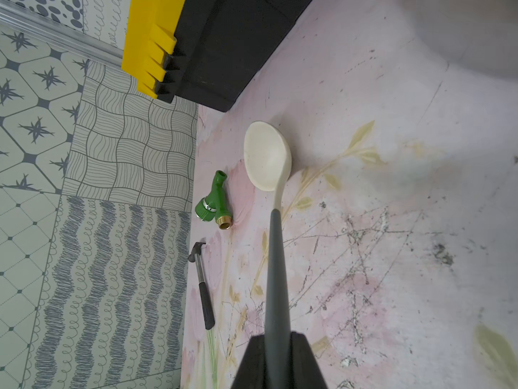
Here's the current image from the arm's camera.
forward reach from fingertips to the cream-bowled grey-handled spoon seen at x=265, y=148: 22.3 cm
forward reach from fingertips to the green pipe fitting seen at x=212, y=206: 32.4 cm
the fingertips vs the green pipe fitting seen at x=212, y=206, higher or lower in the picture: lower
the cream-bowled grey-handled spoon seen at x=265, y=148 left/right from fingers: 1.4 cm left
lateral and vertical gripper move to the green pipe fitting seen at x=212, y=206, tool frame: 11.5 cm left, 9.9 cm down
